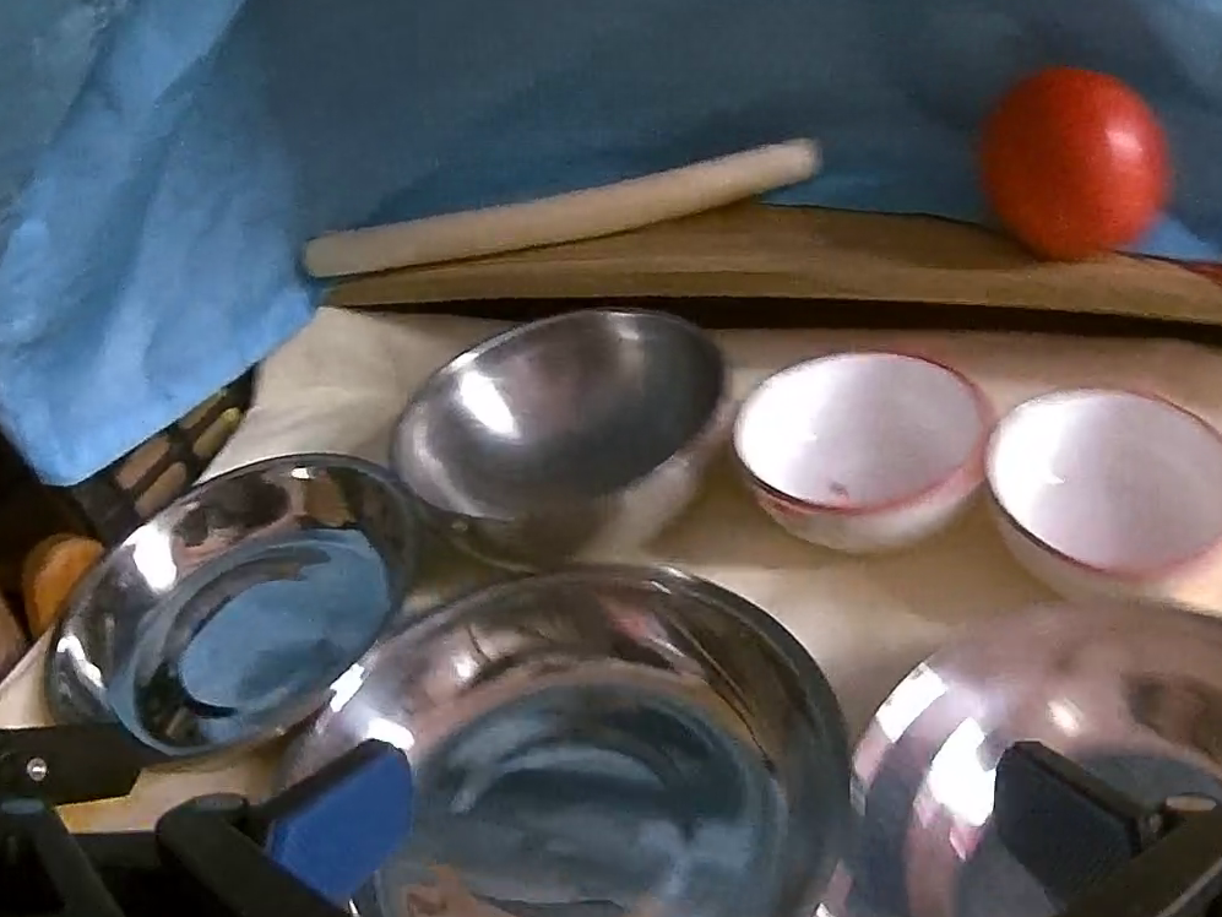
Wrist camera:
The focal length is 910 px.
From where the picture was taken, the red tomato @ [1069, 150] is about 27.1 cm away.
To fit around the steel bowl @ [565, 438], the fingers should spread 11.4 cm.
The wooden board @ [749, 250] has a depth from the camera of 34.6 cm.
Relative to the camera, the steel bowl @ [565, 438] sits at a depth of 33.7 cm.
